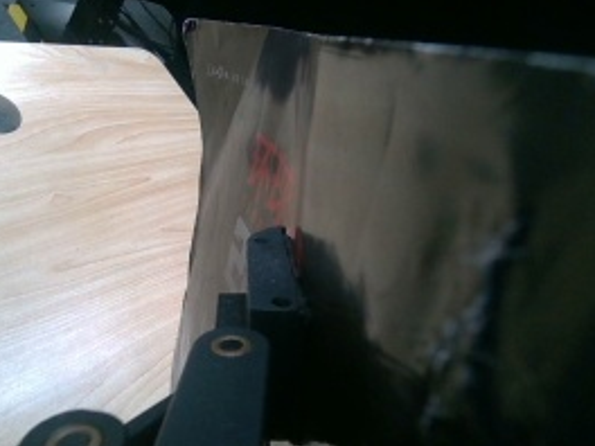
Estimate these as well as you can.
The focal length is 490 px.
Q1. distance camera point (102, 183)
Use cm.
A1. 43.1 cm

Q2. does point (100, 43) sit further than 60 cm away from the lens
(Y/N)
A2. Y

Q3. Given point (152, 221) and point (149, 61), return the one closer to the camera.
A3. Point (152, 221)

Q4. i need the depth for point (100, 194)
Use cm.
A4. 42.3 cm

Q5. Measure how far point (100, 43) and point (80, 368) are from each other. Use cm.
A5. 145.4 cm

